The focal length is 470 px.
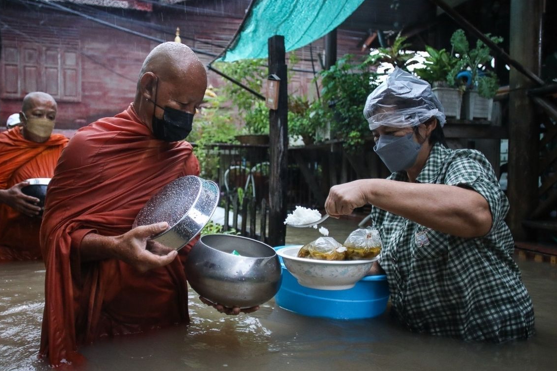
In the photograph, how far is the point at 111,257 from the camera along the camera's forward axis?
2.05 metres

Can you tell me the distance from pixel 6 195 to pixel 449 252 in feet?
12.4

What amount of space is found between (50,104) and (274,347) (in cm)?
351

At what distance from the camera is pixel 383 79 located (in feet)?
22.4

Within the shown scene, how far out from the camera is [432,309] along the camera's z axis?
8.63 feet

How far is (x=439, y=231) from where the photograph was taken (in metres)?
2.40

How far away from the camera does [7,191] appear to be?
4.14m

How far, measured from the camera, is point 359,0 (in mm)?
5334

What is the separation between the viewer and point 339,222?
776 cm

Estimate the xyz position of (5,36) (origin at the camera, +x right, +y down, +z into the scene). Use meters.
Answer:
(-8.64, -4.72, 14.15)

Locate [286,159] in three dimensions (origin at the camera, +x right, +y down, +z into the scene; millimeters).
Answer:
(82, -293, 5328)

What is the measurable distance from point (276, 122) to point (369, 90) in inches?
87.8

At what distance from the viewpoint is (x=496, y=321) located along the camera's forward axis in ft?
8.07

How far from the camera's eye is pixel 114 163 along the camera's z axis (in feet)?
7.29

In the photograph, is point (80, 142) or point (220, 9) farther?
point (220, 9)

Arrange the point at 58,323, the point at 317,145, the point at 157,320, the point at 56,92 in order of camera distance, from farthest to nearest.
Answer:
the point at 56,92 > the point at 317,145 > the point at 157,320 > the point at 58,323

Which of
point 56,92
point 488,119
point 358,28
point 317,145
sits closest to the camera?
point 488,119

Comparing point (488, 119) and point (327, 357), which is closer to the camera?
point (327, 357)

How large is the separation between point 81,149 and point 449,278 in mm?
1966

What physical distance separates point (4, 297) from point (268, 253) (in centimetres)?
222

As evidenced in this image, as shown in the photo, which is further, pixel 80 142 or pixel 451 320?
pixel 451 320

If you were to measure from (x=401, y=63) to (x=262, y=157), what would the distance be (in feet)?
9.83

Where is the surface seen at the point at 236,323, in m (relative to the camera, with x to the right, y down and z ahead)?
(-0.26, 0.85, 2.85)
